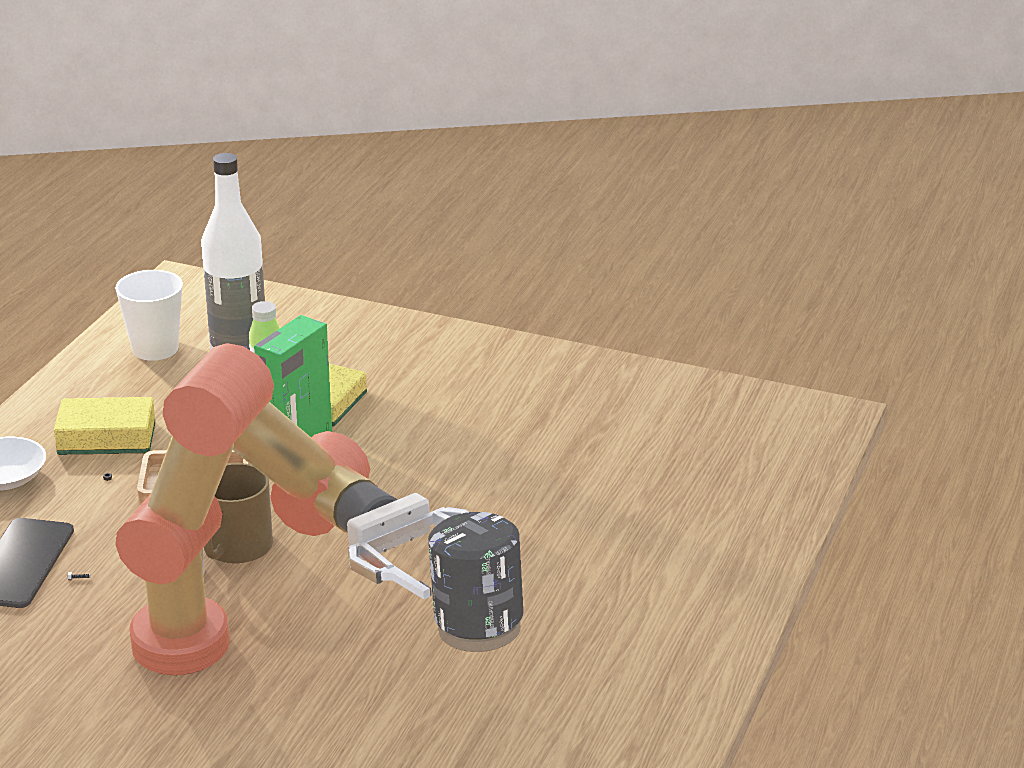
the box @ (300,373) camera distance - 8 ft.
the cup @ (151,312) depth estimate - 9 ft.
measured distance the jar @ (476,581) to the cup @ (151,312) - 3 ft.
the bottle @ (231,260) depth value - 9 ft.
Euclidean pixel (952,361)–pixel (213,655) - 8 ft.
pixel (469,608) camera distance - 7 ft.
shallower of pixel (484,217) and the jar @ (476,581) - The jar @ (476,581).
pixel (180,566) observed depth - 7 ft.
